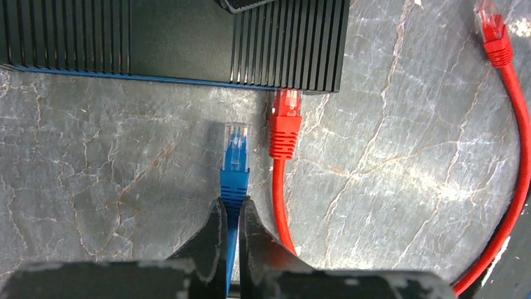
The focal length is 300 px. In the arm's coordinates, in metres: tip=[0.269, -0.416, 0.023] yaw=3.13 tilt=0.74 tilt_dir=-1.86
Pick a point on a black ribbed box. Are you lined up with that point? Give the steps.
Black ribbed box: pixel (268, 47)
Spot straight below the gripper: (229, 199)
Gap right in the image ~ 0.010 m
Gap up in the image ~ 0.072 m
Image right, in the arm's axes = (cos(yaw), sin(yaw)) = (cos(3.13), sin(3.13)) = (-1.000, 0.012)
Image up, in the arm's axes = (-sin(yaw), cos(yaw)) = (-0.012, -1.000)
Move = gap right * image right + gap up * image up = 0.010 * (-1.000, 0.012) + 0.072 * (-0.012, -1.000) = (-0.011, -0.072) m
Target = tip + move = (0.269, -0.416) + (-0.011, -0.072) = (0.258, -0.488) m
Length of the move = sqrt((-0.011)**2 + (-0.072)**2) = 0.073 m
Lined up (within 0.02 m)? 0.073 >= 0.02, so no
